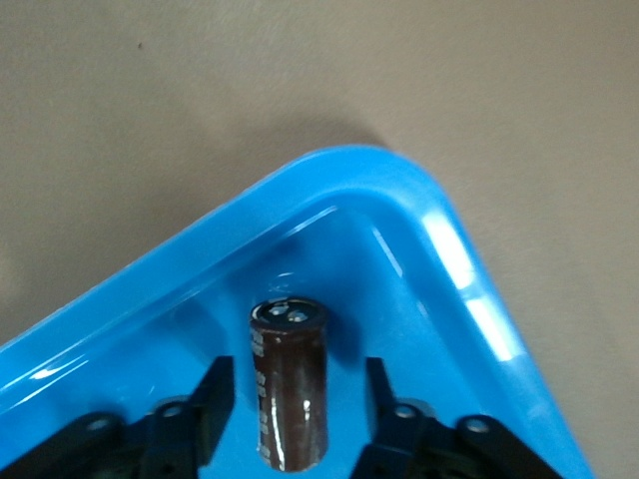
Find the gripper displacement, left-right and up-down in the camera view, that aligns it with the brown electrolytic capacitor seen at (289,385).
Left by 0.1 cm; up by 1.6 cm.

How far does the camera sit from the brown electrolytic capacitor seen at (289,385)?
13.4 cm.

